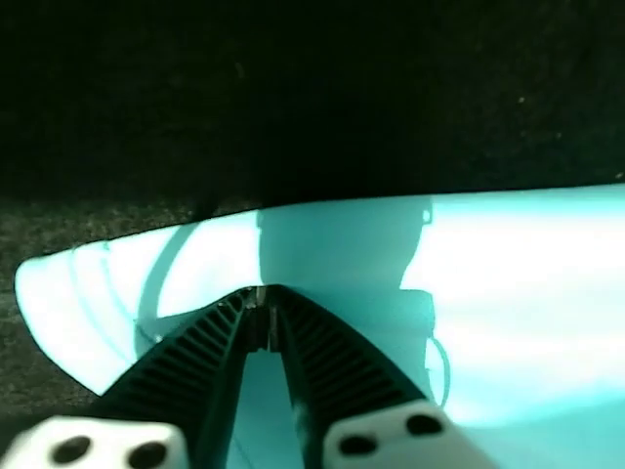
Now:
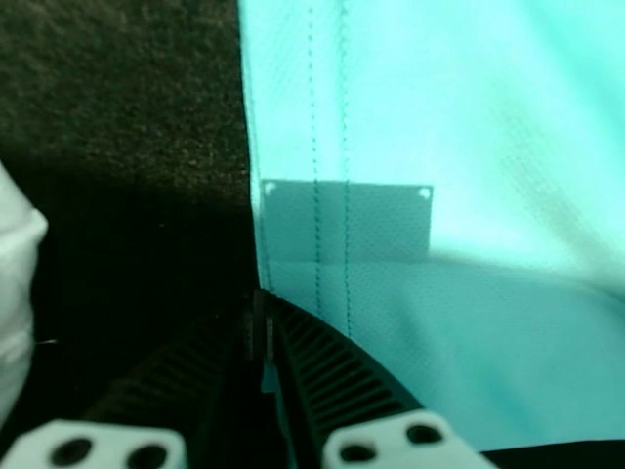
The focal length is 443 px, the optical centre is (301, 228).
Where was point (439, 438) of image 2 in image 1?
on the gripper
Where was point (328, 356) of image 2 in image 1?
on the gripper
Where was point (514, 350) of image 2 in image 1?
out of view
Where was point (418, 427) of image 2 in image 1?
on the gripper
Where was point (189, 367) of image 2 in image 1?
on the gripper
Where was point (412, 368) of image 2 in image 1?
out of view
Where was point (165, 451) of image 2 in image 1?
on the gripper
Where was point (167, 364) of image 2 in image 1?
on the gripper
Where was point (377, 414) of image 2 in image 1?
on the gripper
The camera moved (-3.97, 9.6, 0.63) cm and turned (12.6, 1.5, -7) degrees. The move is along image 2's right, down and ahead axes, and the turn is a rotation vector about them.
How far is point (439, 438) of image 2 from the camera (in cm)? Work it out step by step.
In image 1: it moves with the camera, so can't triangulate
Depth ≈ 7.6 cm
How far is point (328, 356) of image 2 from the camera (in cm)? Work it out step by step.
In image 1: it moves with the camera, so can't triangulate
Depth ≈ 9.7 cm
